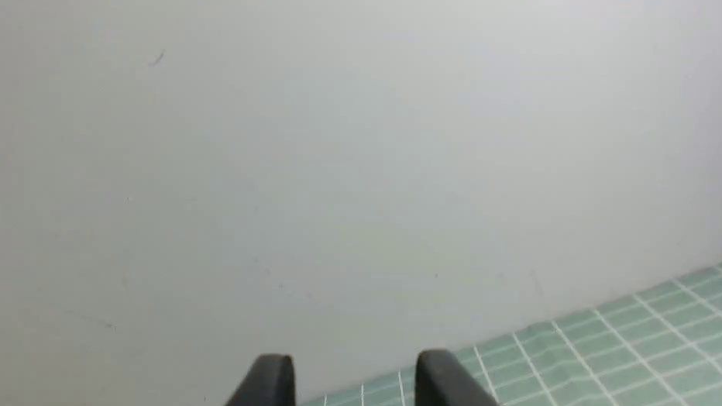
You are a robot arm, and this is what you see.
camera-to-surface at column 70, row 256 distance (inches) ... 31.6
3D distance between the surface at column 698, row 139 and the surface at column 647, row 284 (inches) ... 6.8
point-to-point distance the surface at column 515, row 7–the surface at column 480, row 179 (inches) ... 7.3
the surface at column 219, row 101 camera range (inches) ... 29.9
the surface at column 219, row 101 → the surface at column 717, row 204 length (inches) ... 22.1
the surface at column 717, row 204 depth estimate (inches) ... 31.7
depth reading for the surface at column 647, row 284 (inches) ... 32.6
